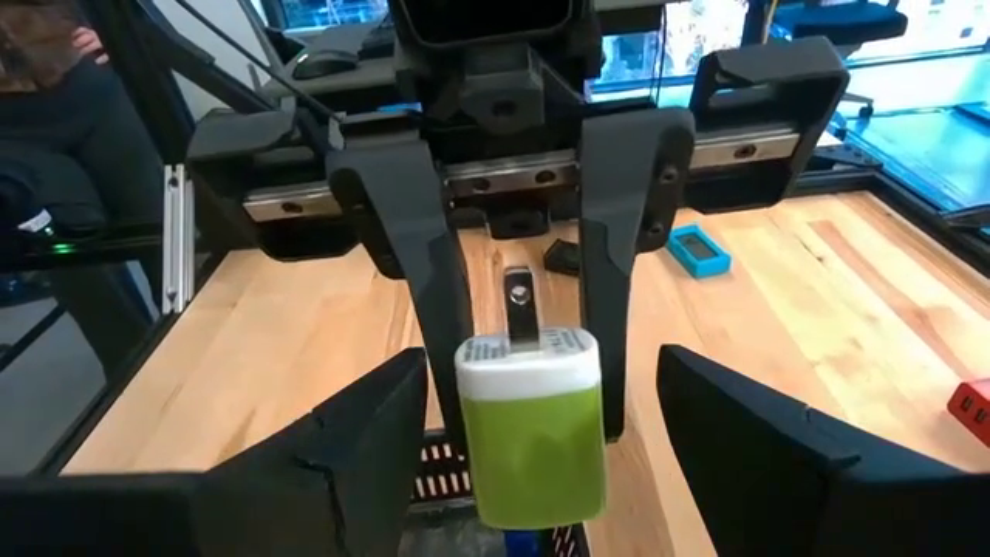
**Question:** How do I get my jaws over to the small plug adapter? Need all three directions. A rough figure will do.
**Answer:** The arm brings its fingertips to the small plug adapter by translating the gripper 6 mm to the left, 0 mm down and 21 mm back.

